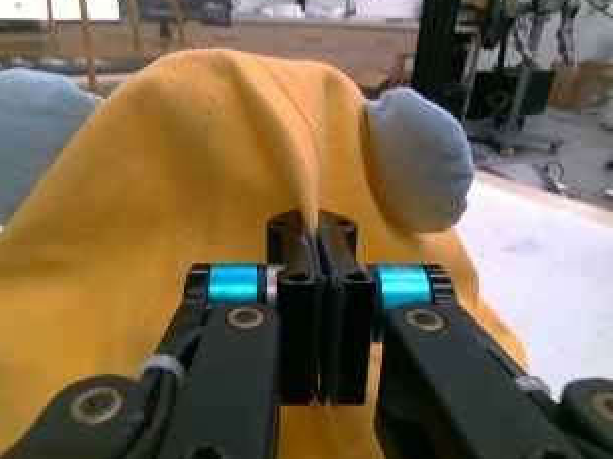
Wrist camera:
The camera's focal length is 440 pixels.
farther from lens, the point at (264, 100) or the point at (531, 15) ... the point at (531, 15)
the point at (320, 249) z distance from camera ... 0.10 metres
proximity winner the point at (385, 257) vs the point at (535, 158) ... the point at (385, 257)
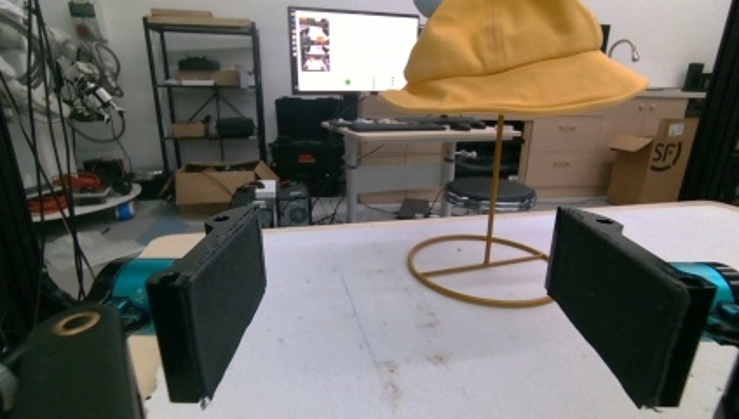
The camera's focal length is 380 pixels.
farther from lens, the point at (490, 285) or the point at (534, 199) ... the point at (534, 199)
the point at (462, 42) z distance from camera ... 0.29 metres
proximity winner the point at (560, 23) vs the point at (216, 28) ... the point at (560, 23)
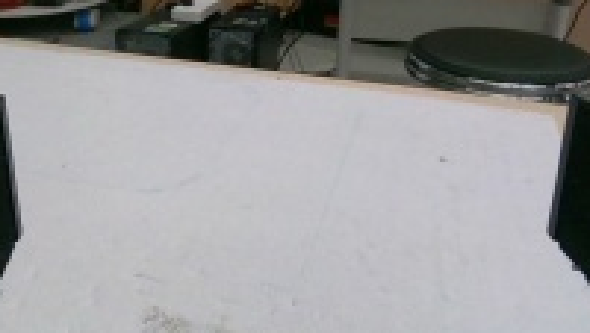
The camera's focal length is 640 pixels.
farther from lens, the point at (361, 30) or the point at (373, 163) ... the point at (361, 30)
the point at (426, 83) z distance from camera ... 1.12 metres
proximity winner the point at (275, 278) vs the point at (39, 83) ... the point at (275, 278)
